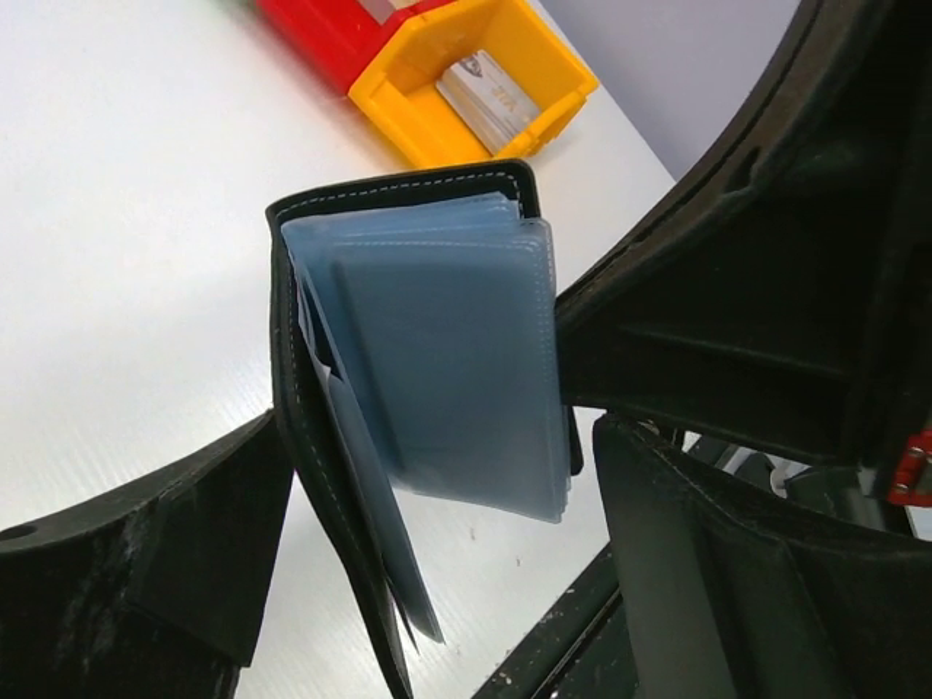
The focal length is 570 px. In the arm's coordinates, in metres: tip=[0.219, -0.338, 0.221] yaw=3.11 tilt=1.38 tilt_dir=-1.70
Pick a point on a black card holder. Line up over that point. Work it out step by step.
Black card holder: pixel (306, 430)
Spot straight below the gripper: (428, 440)
Gap right in the picture ≈ -0.038 m
Gap up in the picture ≈ -0.012 m
Picture right, in the arm's axes = (cos(yaw), sin(yaw)) = (cos(3.11), sin(3.11)) = (-1.000, 0.032)
Picture up, in the arm's axes = (-sin(yaw), cos(yaw)) = (-0.032, -1.000)
Move = gap right × picture right + gap up × picture up = -0.038 × (-1.000, 0.032) + (-0.012) × (-0.032, -1.000) = (0.038, 0.011) m
Target = tip + move = (0.219, -0.338) + (0.038, 0.011) = (0.257, -0.327) m
Distance to move = √(0.038² + 0.011²) = 0.040 m
Lined up to begin with (within 0.02 m)? 0.040 ≥ 0.02, so no
